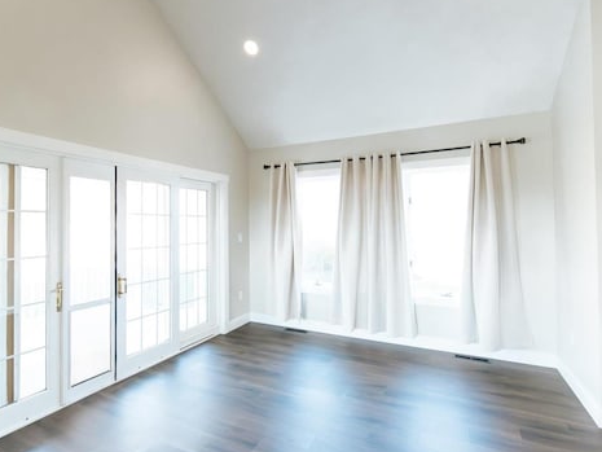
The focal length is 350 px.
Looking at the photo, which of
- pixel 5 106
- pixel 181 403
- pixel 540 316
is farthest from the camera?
pixel 540 316

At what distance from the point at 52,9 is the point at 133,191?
5.33 ft

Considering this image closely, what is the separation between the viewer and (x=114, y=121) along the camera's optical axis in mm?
3114

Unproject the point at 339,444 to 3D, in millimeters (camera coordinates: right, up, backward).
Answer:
(250, -1461, -2376)

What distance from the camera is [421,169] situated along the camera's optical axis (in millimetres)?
4277

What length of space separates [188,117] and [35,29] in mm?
1693

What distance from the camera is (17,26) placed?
2.36 m

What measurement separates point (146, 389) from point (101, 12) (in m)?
3.44

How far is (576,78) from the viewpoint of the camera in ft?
9.58

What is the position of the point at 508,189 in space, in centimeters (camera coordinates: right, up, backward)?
(217, 39, -376)

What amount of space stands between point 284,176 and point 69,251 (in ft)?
9.26

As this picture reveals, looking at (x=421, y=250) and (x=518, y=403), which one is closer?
(x=518, y=403)

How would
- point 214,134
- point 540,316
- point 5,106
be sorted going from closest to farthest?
point 5,106, point 540,316, point 214,134

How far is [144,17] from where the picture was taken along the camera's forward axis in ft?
11.2

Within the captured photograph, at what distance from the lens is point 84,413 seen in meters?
2.69

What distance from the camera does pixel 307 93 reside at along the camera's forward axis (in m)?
4.10

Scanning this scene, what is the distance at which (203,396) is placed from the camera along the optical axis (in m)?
2.98

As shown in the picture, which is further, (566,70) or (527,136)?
(527,136)

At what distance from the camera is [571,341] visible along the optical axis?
3.27 meters

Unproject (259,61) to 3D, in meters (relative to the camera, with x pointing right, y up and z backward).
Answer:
(-0.48, 1.87, -3.85)

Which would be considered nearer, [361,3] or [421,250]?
[361,3]

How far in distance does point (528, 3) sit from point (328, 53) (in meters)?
1.74

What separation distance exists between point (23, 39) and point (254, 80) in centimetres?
228
